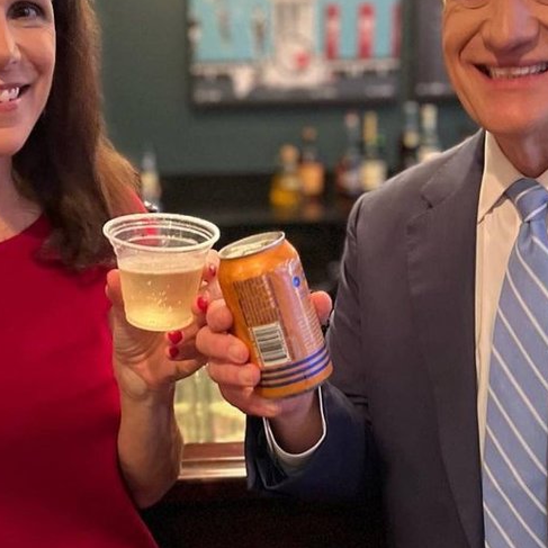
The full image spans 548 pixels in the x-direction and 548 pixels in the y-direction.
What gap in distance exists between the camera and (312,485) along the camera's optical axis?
4.19 feet

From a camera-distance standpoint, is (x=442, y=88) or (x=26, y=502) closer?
(x=26, y=502)

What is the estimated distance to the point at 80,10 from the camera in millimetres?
1473

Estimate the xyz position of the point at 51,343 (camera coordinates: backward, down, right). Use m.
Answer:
(-1.33, 0.09, -0.29)

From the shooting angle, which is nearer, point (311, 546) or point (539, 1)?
point (539, 1)

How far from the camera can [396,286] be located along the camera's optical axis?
1317 mm

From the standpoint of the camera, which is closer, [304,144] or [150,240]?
[150,240]

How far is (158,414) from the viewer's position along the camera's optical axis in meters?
1.35

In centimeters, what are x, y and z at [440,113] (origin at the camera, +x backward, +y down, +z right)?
(-509, -77, 80)

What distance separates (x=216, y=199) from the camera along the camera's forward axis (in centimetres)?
505

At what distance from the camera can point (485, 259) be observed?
1.28 m

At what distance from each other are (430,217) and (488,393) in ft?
0.78

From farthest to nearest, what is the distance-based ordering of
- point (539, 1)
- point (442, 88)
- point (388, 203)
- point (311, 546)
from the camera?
point (442, 88) > point (311, 546) > point (388, 203) > point (539, 1)

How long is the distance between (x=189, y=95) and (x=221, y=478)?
11.6 feet

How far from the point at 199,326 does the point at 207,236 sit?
0.37 feet

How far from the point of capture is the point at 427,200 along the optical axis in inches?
52.7

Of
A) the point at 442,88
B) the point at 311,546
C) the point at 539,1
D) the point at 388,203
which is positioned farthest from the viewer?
the point at 442,88

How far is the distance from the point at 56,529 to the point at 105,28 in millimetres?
3810

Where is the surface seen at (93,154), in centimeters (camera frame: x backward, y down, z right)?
(-149, -17, -26)

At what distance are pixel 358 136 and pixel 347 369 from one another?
12.1ft

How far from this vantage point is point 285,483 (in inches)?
50.1

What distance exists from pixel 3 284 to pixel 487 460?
64cm

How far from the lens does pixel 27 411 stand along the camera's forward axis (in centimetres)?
129
